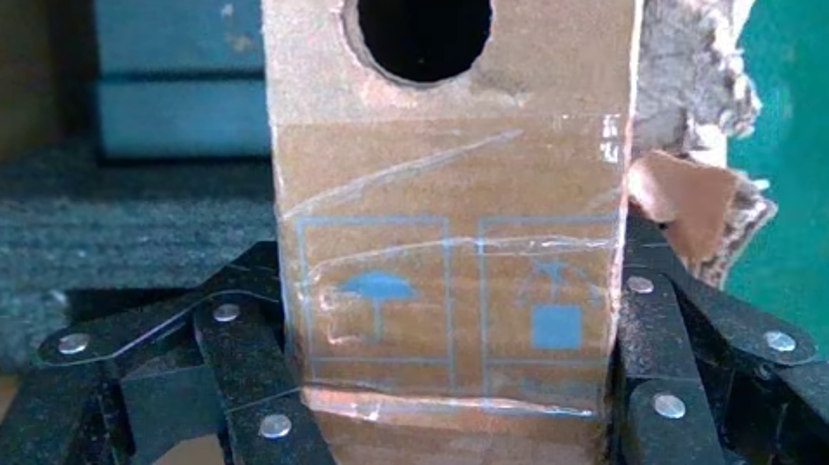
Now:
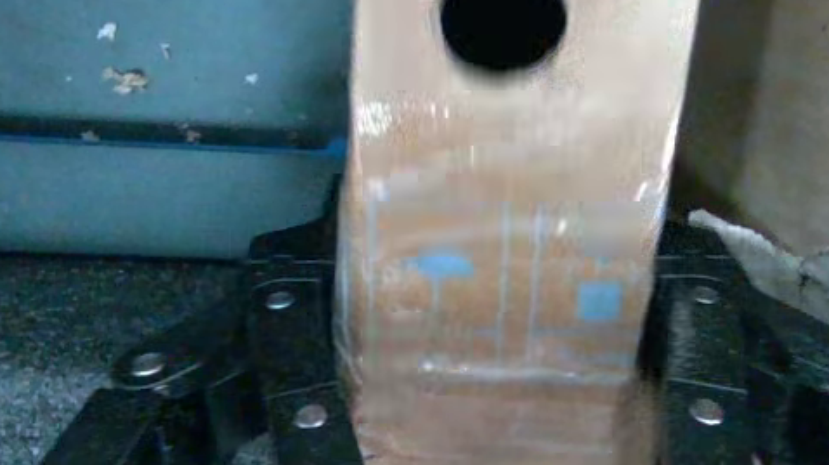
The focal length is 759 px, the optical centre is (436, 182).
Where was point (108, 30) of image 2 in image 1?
[227, 9]
